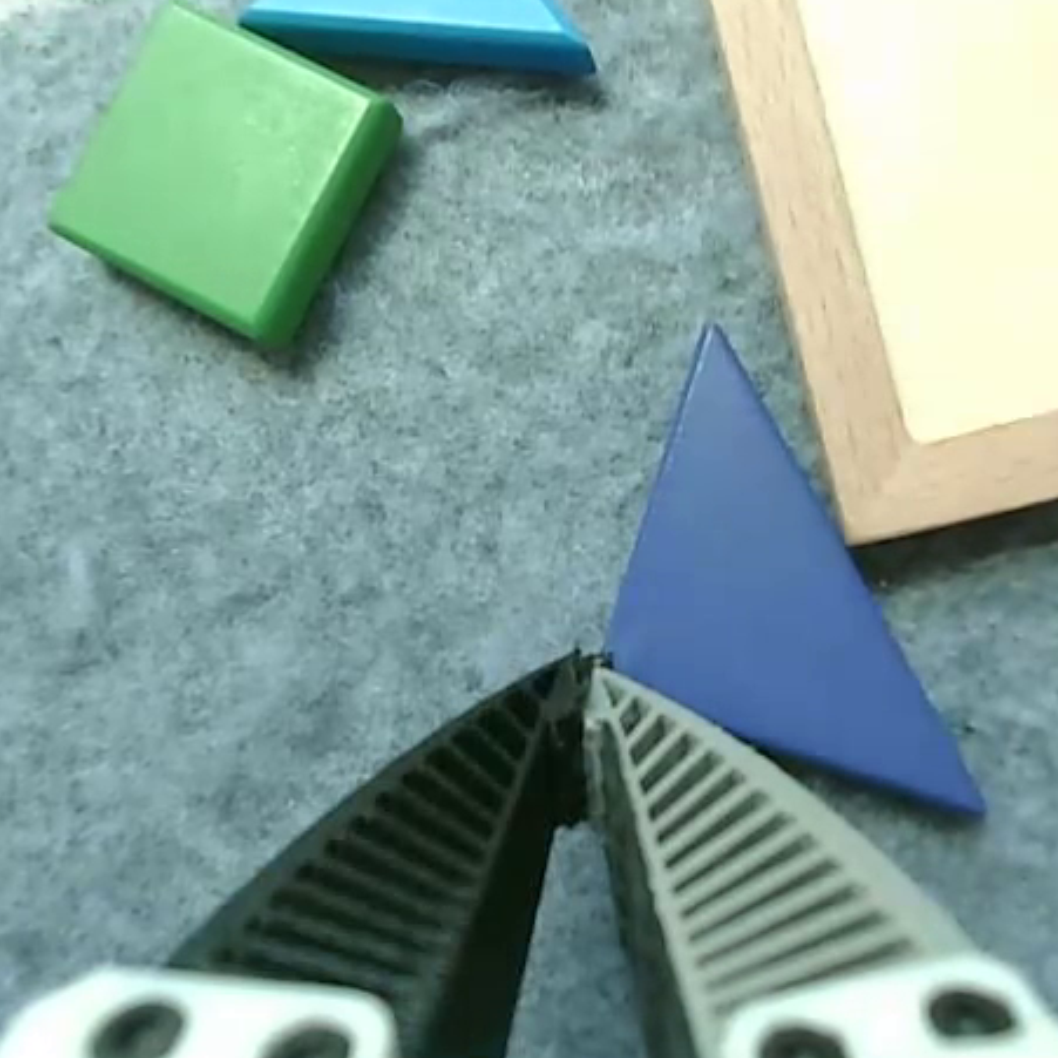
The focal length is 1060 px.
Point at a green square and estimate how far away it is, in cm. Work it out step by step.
Position in the image: (231, 165)
Endpoints: (162, 289), (287, 55)
Size in pixels = sqrt((287 - 162)^2 + (289 - 55)^2) = 265 px
Real size: about 3.4 cm
Depth = focal length * real size / size in pixels = 1060 * 3.4 / 265 = 13.6 cm
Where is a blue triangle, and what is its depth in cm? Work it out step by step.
Position in the image: (747, 618)
Endpoints: (642, 681), (854, 565)
Size in pixels = sqrt((854 - 642)^2 + (681 - 565)^2) = 242 px
Real size: about 2.8 cm
Depth = focal length * real size / size in pixels = 1060 * 2.8 / 242 = 12.3 cm
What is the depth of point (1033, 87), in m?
0.130
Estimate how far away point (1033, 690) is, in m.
0.127
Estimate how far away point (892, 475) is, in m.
0.123
